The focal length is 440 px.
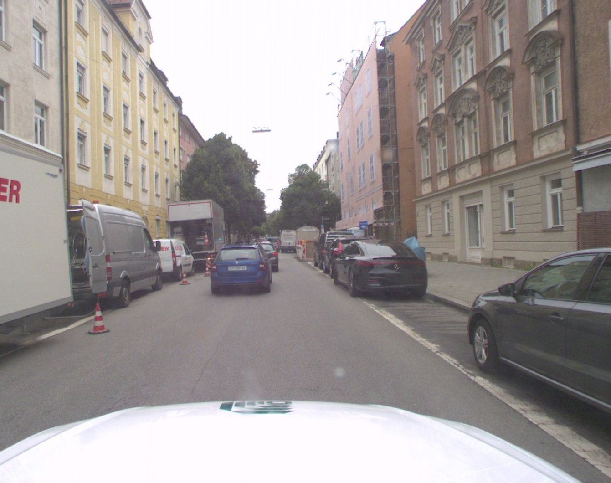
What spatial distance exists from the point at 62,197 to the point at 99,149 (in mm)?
20193

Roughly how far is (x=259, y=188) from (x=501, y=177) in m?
39.7

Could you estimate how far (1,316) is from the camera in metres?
5.19

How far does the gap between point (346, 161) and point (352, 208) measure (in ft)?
17.9

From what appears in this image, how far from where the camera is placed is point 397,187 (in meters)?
33.5

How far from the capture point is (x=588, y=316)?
12.2 ft

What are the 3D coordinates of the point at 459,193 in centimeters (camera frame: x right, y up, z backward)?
(729, 233, -2262)

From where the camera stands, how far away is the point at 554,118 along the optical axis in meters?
15.9

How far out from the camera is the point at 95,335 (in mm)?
7387

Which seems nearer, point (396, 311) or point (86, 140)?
point (396, 311)

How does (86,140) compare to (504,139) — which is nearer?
(504,139)

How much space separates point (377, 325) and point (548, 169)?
10.7 m

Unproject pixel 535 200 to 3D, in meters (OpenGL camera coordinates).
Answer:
(7.79, 1.40, -16.38)

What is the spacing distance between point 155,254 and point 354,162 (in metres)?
30.8

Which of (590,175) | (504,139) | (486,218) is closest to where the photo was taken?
(590,175)

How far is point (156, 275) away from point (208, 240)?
10.5 meters

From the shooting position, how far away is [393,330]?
7.47m

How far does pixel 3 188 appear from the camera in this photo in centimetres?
540

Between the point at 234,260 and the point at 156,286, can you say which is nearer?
the point at 234,260

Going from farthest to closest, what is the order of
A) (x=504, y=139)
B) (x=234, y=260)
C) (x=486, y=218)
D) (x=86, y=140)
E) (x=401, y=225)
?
(x=401, y=225) → (x=86, y=140) → (x=486, y=218) → (x=504, y=139) → (x=234, y=260)

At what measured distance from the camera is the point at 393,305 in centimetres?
1055

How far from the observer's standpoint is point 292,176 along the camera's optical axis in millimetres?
60422

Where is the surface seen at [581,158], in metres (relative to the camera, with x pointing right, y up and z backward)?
(7.82, 2.37, -13.85)
